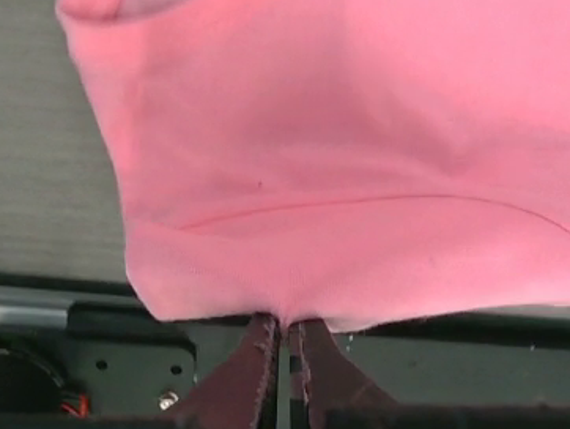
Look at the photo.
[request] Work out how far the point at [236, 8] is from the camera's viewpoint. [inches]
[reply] It's 9.3 in away.
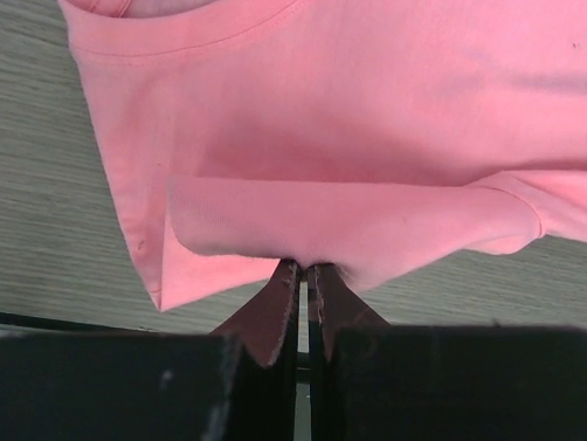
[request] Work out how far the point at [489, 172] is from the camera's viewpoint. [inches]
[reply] It's 9.3 in away.
